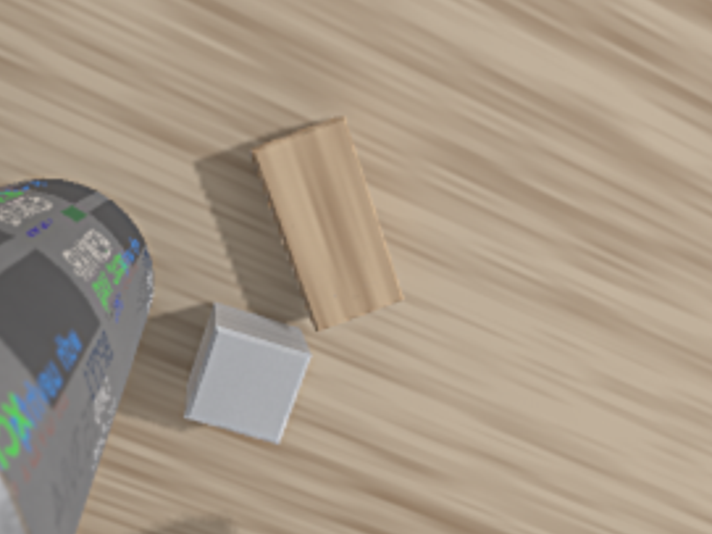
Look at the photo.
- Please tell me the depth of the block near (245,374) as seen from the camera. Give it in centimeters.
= 16.4
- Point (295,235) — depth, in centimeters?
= 17.1
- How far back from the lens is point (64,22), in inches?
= 6.4
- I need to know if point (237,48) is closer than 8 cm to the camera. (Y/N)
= N
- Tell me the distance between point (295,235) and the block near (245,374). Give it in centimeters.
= 3.7
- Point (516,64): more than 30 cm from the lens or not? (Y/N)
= N
